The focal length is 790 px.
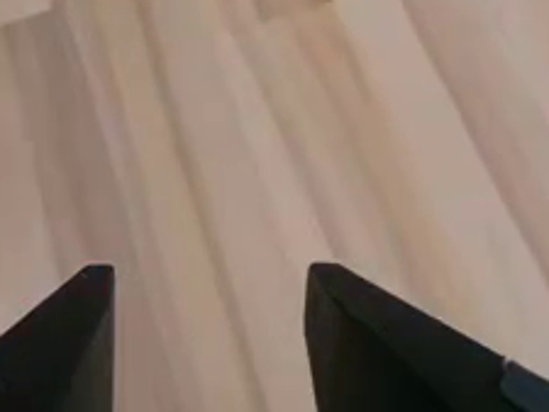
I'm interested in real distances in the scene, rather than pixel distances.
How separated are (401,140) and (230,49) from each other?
0.066 meters

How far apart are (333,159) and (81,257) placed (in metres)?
0.089

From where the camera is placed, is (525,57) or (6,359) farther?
(525,57)

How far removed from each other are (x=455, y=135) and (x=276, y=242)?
70mm

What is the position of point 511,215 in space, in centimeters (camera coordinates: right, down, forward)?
(7.3, 0.3, 26.5)

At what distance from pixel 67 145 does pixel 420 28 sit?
13.0 centimetres

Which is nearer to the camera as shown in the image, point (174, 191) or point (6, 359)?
point (6, 359)

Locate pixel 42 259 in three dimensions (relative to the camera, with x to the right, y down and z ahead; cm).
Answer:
(-7.6, 1.8, 25.2)

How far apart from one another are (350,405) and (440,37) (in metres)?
0.214

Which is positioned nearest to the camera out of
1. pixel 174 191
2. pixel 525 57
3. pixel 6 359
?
pixel 6 359

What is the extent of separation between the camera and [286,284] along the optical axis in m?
0.254

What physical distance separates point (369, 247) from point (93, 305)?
0.178 meters

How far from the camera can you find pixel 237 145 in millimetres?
268

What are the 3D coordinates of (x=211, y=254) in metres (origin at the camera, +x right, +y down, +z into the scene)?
(-0.021, 0.015, 0.256)

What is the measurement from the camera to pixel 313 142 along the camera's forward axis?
27.0 centimetres

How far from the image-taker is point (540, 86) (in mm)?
281

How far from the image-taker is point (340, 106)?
27.5cm

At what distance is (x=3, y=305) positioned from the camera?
0.246m

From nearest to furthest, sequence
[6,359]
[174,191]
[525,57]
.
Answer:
[6,359] → [174,191] → [525,57]

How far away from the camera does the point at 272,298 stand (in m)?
0.252

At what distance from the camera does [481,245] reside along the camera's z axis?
0.858ft

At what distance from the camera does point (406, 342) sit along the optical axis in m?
0.084
